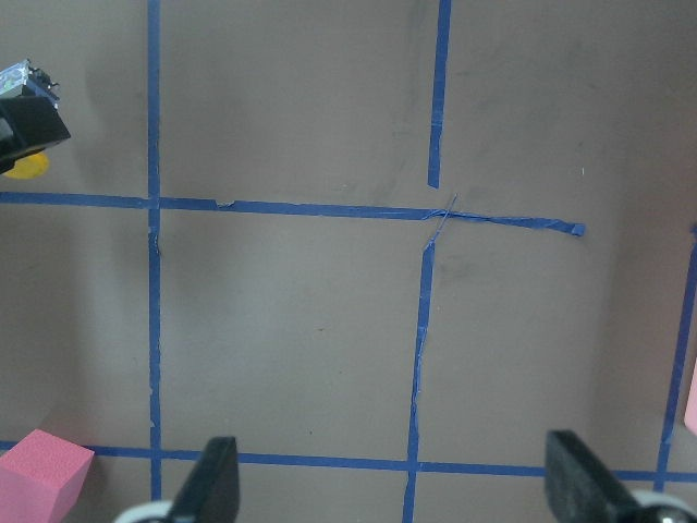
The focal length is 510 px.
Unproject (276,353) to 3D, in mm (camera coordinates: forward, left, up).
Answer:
(457, 67, -82)

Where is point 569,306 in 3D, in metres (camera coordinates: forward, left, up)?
(0.449, -0.194, -0.039)

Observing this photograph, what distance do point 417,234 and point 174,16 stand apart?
27.1 centimetres

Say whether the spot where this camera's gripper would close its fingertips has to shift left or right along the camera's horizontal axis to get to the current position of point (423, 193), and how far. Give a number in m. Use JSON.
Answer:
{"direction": "right", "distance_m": 0.051}

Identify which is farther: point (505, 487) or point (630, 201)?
point (505, 487)

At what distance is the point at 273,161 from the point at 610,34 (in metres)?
0.30

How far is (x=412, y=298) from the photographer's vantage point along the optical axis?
1.471ft

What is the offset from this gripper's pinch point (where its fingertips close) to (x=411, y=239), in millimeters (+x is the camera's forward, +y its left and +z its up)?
(280, -41, 79)

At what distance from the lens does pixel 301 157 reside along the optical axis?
0.43 meters

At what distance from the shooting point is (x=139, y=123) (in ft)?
1.40

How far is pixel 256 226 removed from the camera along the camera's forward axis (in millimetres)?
440

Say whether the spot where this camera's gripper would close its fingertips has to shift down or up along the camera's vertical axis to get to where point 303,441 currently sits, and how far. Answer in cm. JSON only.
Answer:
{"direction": "down", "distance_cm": 10.8}

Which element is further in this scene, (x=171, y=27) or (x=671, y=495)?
(x=671, y=495)

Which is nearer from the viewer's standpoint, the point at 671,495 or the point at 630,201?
the point at 630,201

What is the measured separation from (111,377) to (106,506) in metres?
0.13

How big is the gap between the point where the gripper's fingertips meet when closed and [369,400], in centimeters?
31.0

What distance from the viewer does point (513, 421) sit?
465mm

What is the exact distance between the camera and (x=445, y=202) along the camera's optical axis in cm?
43.6

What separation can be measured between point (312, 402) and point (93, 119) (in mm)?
312

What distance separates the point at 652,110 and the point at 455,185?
0.575 ft

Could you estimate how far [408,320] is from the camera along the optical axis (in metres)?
0.45

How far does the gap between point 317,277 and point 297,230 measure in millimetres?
45

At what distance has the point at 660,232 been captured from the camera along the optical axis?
438 millimetres

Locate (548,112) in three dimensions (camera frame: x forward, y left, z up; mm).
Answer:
(424, -166, 126)

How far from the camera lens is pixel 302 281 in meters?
0.45
